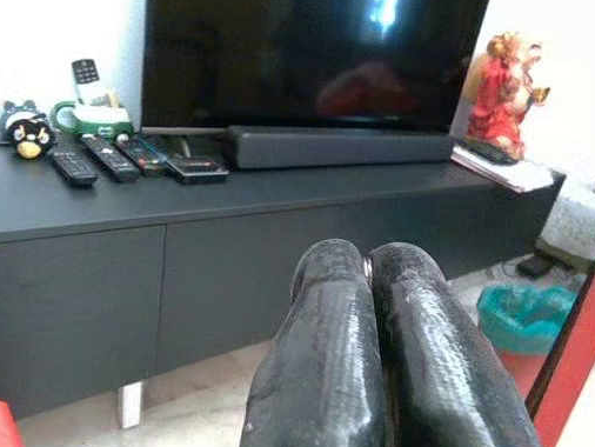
Input: If you stretched a string from the point at (x=151, y=41) straight to the point at (x=67, y=125), how long would it be? Use a full sentence.
Output: Measured point to point, the point at (x=151, y=41) and the point at (x=67, y=125) are 25.9 centimetres apart.
Input: What is the depth value of the point at (x=142, y=398)? Use a full sentence.
Output: From the viewpoint of this photo, the point at (x=142, y=398) is 114.3 centimetres away.
Input: What's the camera's distance to the point at (x=165, y=48)? Use a full sentence.
Output: Along the camera's viewing axis, the point at (x=165, y=48) is 91.6 centimetres out.
Input: Tell me if the point at (x=67, y=125) is beyond 50 centimetres from the camera. Yes or no?
Output: yes
